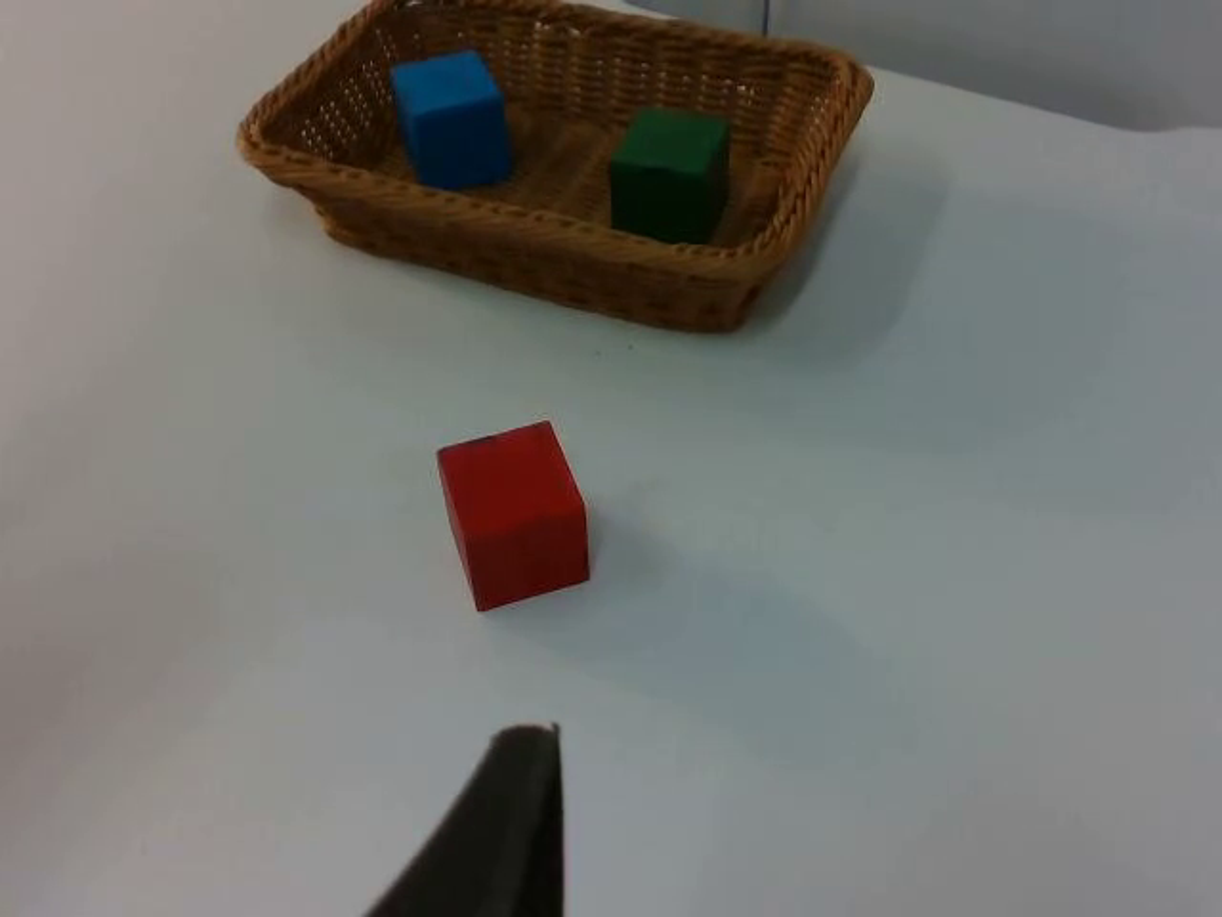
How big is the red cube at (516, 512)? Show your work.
Actual size ≈ 6.7 cm
Edge pixels: (494, 433), (540, 593)
Size in pixels = √((540 − 494)² + (593 − 433)²) = 166 px
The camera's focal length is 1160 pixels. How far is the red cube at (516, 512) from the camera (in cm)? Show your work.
Distance = focal length × actual size / size in pixels = 1160 × 6.7 / 166 = 46.8 cm
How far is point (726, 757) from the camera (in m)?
0.425
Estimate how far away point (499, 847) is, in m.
0.091
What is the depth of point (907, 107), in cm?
70.7
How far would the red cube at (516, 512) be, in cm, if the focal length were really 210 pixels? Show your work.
Distance = focal length × actual size / size in pixels = 210 × 6.7 / 166 = 8.5 cm
